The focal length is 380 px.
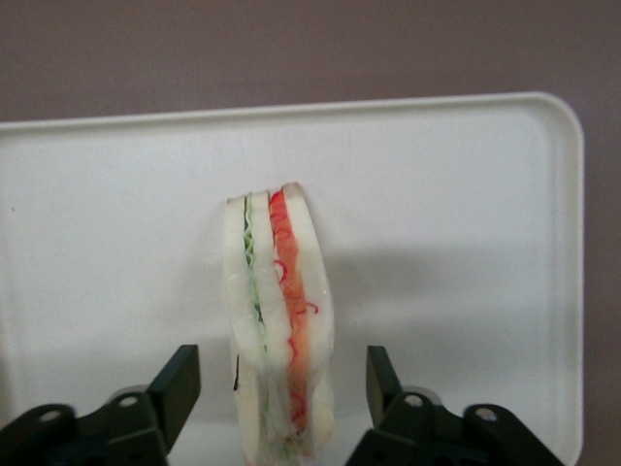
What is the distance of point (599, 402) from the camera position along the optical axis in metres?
0.27

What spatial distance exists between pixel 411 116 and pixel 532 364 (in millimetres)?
190

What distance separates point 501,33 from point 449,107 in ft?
0.19

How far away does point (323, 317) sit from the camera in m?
0.18

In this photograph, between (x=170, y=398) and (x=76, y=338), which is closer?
(x=170, y=398)

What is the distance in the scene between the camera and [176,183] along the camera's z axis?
0.758 ft

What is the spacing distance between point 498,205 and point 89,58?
0.27 metres

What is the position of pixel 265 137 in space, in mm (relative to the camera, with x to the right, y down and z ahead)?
(-30, -62, 232)

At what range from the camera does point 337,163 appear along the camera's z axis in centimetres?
23.7

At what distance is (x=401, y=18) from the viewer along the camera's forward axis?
0.763ft

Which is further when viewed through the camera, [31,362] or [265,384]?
[31,362]

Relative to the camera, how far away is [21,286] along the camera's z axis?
23.0 cm

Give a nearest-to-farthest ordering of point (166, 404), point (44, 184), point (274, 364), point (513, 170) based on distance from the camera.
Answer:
1. point (166, 404)
2. point (274, 364)
3. point (44, 184)
4. point (513, 170)

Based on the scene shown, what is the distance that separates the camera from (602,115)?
0.813ft

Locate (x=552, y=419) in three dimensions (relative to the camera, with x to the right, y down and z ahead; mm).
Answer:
(170, 129, 266)

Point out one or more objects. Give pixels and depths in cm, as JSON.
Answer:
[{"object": "sandwich", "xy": [280, 321], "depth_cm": 17.9}, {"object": "cream tray", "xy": [466, 243], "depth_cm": 24.8}]

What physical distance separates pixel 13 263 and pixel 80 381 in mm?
84

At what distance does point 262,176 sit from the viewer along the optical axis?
23.4 cm
